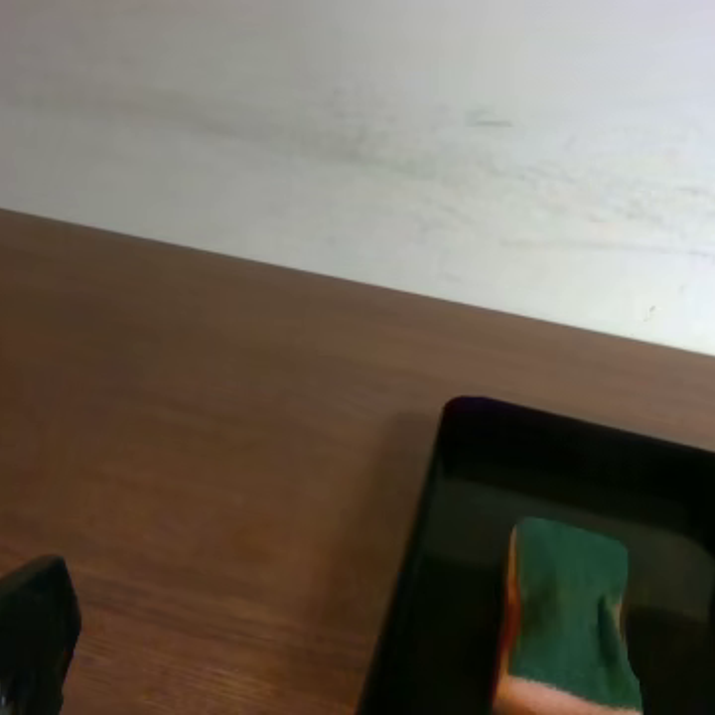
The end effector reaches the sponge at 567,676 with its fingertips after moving 67 millimeters right, 151 millimeters down and 101 millimeters forward.
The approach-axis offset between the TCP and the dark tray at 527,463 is 266 millimeters.
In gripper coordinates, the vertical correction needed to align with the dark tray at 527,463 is 166 millimeters down.
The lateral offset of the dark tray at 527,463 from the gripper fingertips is 81 millimeters right.
